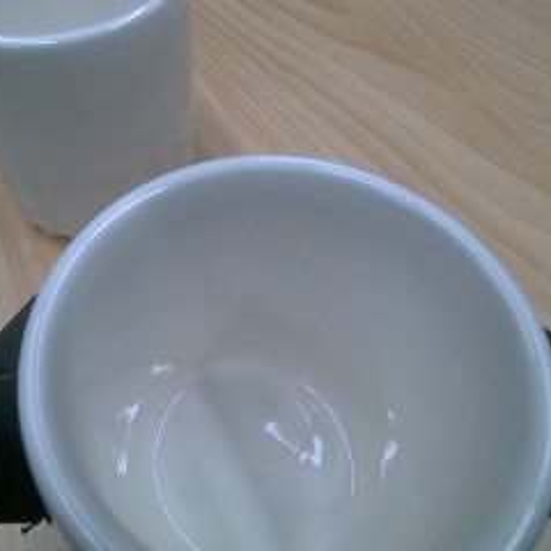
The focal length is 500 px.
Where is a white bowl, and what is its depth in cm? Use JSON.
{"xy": [290, 391], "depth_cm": 9.8}
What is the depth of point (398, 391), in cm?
8.6
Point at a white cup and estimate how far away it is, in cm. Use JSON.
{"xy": [70, 74], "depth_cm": 9.9}
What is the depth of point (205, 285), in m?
0.091
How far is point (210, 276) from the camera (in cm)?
9.1
